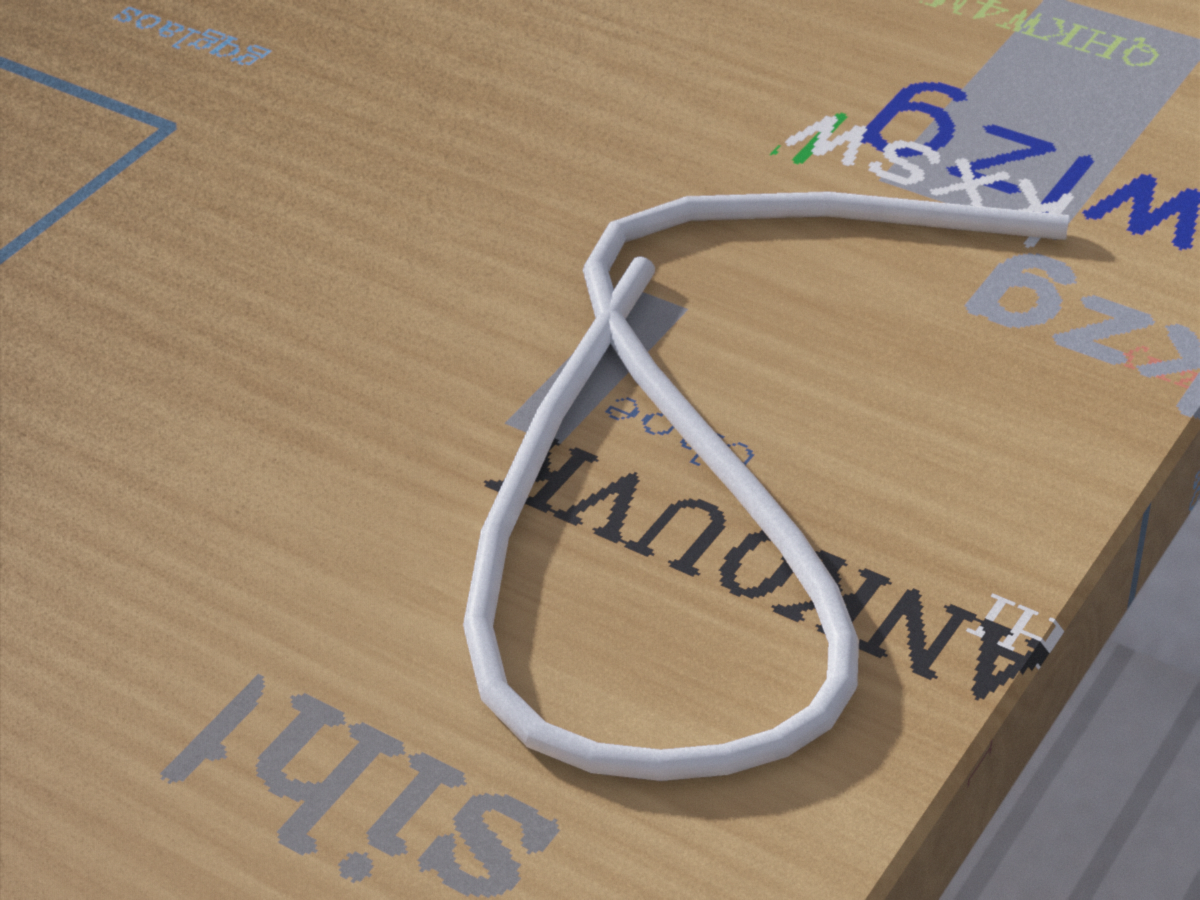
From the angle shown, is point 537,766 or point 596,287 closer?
point 537,766

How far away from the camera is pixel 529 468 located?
0.425 metres

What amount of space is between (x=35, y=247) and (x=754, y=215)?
6.00 inches

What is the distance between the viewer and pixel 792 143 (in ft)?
1.655

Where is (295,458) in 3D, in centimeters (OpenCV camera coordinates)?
(-5.8, 0.2, 43.7)

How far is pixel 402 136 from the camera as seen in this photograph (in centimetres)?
51.2

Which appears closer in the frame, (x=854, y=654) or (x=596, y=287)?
(x=854, y=654)

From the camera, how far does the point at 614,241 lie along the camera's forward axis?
0.474 meters

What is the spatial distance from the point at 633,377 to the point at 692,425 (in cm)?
2.1

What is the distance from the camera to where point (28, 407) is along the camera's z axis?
1.478ft

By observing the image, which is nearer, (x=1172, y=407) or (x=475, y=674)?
(x=475, y=674)

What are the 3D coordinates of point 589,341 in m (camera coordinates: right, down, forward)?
(-0.002, -0.021, 0.450)

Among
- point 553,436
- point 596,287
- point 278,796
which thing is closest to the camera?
point 278,796

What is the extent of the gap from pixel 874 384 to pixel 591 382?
55 mm

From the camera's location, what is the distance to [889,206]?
0.479 meters

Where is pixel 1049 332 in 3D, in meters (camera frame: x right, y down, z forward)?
(0.089, -0.023, 0.455)

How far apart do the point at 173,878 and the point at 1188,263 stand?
23.9cm

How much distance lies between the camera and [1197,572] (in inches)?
56.31

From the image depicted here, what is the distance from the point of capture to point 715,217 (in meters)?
0.483

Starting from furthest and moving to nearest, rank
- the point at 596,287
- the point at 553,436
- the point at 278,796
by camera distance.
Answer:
the point at 596,287, the point at 553,436, the point at 278,796

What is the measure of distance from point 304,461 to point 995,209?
15.3 cm

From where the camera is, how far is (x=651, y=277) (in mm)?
469
